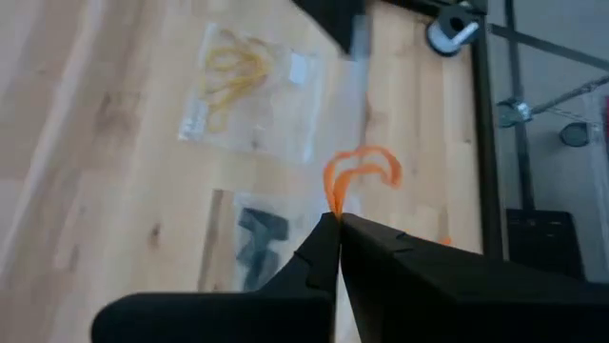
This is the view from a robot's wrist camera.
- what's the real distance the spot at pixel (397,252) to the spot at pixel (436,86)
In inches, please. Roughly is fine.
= 18
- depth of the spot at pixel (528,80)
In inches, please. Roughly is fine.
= 62
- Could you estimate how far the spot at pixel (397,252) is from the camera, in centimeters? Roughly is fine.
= 7
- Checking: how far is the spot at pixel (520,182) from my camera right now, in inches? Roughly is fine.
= 54
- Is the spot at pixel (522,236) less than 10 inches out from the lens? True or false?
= false
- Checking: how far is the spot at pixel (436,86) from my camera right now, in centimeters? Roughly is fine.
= 46
